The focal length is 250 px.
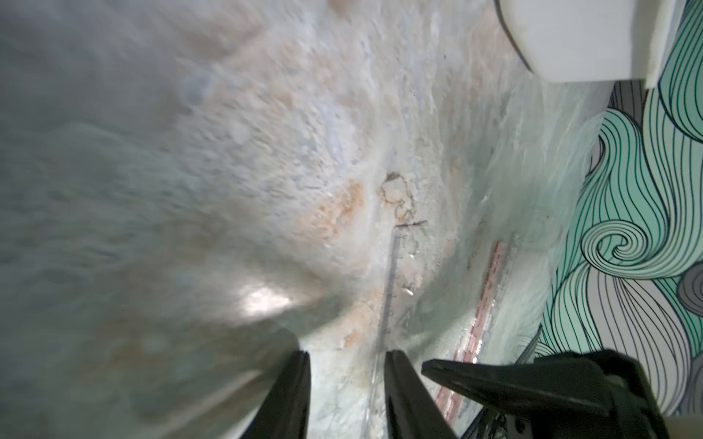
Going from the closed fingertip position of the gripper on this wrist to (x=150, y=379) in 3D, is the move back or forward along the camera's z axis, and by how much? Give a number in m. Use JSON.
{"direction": "back", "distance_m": 0.030}

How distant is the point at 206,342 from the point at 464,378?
146 millimetres

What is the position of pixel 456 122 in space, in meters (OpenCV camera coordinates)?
(0.061, -0.052, 0.136)

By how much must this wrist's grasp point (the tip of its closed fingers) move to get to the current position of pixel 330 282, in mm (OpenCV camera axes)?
(-7, -28, 5)

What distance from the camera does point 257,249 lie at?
3.01 inches

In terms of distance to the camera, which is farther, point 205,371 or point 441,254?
point 441,254

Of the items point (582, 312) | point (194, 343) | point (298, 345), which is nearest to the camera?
point (194, 343)

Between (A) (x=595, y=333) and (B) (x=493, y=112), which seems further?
(A) (x=595, y=333)

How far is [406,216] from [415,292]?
0.05 m

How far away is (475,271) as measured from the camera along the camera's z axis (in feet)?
0.69

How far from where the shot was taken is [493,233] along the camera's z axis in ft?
0.72

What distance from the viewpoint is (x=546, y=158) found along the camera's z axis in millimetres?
284

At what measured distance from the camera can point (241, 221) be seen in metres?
0.07

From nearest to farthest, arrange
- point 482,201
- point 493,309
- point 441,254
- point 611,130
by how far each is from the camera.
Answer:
point 441,254, point 482,201, point 493,309, point 611,130

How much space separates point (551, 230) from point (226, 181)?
0.51 meters

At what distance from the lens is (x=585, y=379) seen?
0.13m

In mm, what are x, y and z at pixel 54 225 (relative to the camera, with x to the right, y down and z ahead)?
(-57, 0, 48)

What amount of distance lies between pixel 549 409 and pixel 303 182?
0.603 ft

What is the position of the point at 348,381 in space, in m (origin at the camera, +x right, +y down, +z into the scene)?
(0.001, 0.075, 0.124)

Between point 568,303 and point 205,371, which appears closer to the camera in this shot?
point 205,371

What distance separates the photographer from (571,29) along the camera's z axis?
0.12m

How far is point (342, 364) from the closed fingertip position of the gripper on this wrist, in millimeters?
27

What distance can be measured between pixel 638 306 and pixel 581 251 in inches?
5.43

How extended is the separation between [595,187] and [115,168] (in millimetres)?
814

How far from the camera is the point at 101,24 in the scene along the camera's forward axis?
4.6 cm

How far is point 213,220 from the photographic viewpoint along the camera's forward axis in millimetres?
67

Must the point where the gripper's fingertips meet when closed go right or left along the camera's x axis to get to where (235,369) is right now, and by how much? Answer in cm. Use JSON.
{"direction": "left", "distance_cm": 3.7}
